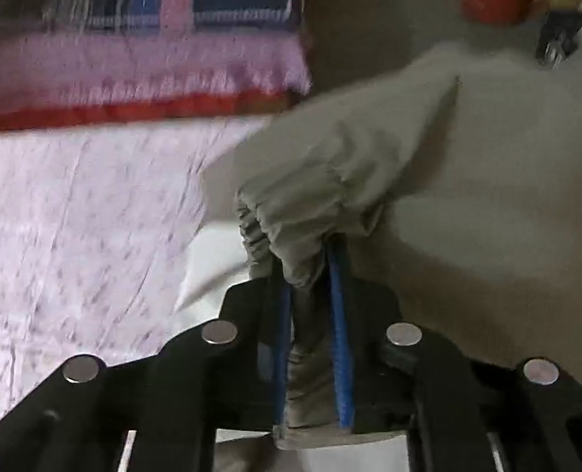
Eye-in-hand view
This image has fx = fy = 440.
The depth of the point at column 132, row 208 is 11.5 in.
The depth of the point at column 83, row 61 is 41.7 in.
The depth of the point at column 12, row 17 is 39.1 in.
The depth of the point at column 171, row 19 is 37.4 in.
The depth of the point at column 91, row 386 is 2.7 in.
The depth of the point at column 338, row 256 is 4.2 in.
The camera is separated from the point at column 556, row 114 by 7.3 in.
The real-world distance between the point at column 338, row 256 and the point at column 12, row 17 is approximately 53.2 in.
